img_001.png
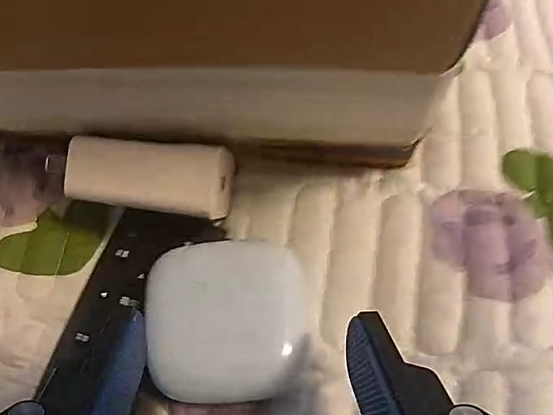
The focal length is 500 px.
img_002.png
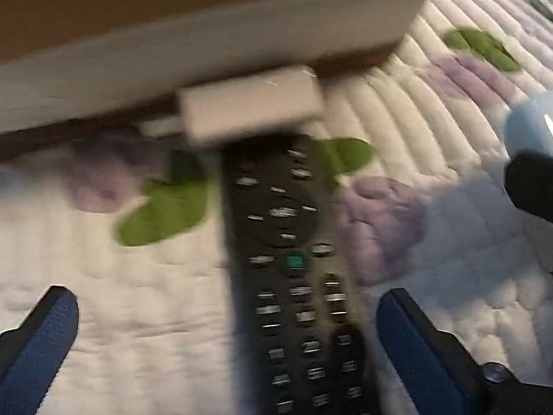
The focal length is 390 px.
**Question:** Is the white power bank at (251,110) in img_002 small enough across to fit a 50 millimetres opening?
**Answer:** Yes.

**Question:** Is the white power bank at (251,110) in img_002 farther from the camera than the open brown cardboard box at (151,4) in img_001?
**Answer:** Yes.

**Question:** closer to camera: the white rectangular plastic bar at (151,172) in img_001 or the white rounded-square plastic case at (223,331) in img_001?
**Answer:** The white rounded-square plastic case.

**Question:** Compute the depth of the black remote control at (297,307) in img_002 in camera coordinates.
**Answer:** Approximately 127 millimetres.

